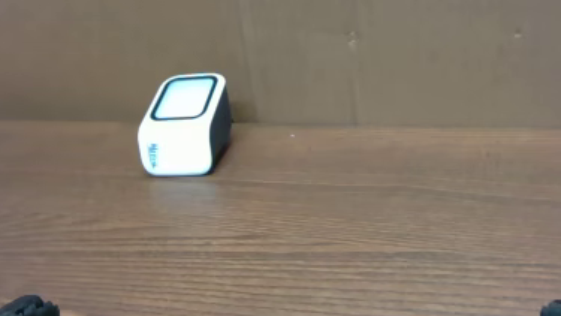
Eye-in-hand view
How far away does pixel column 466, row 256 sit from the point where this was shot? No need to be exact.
383 mm.
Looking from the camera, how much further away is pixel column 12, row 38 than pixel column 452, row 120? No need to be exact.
237 mm.
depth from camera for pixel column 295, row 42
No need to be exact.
635 mm.
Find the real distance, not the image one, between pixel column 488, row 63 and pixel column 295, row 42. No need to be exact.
242 mm.
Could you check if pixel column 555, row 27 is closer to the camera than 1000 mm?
Yes.
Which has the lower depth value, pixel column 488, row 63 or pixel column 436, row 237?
Pixel column 436, row 237.
